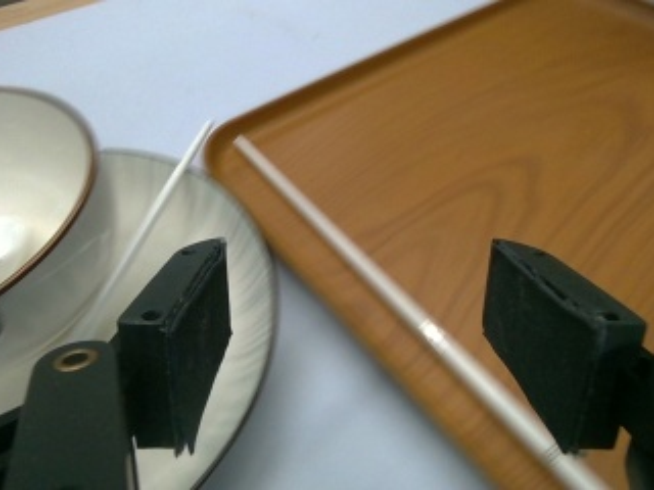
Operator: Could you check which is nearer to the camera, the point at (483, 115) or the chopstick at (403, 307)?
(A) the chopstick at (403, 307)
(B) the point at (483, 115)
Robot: A
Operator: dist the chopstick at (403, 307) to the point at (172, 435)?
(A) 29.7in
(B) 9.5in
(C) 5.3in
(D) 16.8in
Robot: C
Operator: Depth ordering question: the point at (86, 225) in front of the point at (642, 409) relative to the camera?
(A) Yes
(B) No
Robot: B
